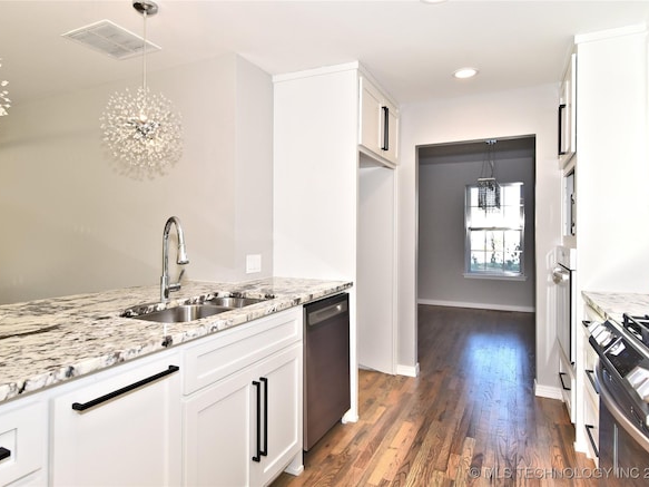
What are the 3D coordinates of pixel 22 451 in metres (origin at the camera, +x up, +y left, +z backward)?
(-0.49, 0.70, -0.96)

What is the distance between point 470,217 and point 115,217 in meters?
5.61

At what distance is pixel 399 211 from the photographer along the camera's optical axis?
145 inches

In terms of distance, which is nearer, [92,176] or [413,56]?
[413,56]

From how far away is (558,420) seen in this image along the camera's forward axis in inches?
109

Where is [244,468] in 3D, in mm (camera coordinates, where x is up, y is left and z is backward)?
(-948, 338, -1740)

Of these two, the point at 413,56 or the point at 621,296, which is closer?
the point at 621,296

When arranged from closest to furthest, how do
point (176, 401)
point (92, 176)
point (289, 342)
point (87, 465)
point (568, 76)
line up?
point (87, 465)
point (176, 401)
point (289, 342)
point (568, 76)
point (92, 176)

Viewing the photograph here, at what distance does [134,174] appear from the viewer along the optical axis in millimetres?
3059

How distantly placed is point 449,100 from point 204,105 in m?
2.03

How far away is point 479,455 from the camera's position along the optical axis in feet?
7.66

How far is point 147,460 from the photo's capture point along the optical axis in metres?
1.29

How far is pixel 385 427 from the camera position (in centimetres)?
269

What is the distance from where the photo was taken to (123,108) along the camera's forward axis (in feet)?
8.66

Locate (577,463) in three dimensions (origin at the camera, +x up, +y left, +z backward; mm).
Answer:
(-1190, -1371, -2254)

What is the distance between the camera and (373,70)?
9.61 ft

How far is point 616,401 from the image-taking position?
4.44ft

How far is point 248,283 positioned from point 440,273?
5240 mm

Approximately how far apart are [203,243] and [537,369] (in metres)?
2.70

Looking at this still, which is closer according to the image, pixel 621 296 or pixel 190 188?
pixel 621 296

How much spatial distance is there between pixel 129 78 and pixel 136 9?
3.65ft

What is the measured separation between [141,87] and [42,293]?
2001 mm

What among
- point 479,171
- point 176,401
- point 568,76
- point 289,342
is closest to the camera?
point 176,401
